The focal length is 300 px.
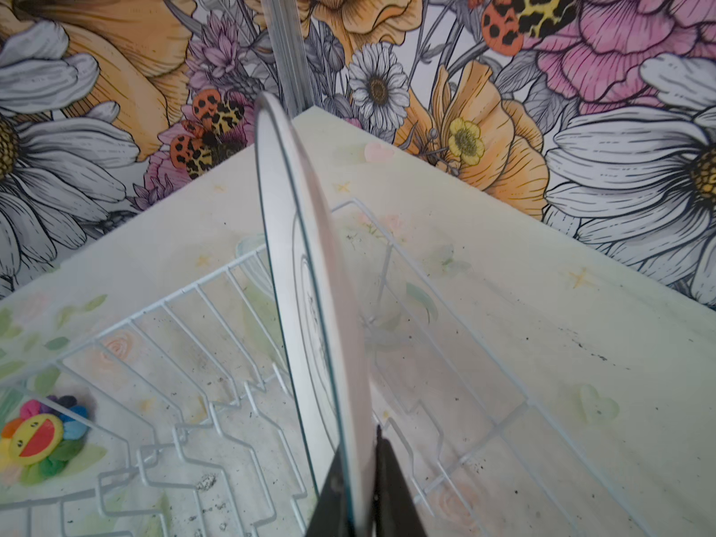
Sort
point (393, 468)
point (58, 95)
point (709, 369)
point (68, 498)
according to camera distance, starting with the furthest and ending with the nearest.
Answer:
point (58, 95), point (709, 369), point (68, 498), point (393, 468)

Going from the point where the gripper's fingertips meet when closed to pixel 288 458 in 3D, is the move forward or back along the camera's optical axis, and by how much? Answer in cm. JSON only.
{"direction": "forward", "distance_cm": 17.2}

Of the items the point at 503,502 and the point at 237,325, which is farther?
the point at 237,325

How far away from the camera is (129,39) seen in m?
0.417

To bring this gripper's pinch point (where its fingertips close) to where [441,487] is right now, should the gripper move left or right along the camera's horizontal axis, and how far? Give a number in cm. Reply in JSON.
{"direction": "right", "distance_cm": 7.1}

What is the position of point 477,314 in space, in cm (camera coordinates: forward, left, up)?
(33.0, -13.3, -4.9)

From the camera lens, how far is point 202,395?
0.987ft

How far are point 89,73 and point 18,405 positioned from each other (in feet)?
1.243

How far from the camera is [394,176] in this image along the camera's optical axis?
0.468m

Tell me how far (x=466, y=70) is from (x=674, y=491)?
17.41 inches

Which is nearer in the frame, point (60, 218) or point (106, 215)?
point (60, 218)

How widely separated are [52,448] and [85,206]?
1.094 ft

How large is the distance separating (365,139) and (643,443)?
50.2 centimetres

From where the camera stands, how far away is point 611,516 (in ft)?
0.739

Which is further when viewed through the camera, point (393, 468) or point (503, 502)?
point (503, 502)

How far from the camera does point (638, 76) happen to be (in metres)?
0.276

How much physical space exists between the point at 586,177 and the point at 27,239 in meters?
0.737

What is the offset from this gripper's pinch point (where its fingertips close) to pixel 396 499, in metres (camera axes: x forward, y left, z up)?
(-0.026, -0.008, 0.006)

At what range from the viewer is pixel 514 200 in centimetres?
43.2

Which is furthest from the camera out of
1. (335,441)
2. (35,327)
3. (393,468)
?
(35,327)

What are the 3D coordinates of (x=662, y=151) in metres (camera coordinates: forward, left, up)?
(0.290, -0.293, 0.105)

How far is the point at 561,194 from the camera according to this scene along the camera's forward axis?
1.248 feet

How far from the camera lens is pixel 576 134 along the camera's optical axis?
33.4 cm

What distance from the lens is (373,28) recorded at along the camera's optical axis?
0.443 metres

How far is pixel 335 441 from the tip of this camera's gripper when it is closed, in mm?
78

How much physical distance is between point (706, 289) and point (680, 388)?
0.127m

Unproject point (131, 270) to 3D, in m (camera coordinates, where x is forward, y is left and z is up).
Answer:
(0.402, 0.300, -0.004)
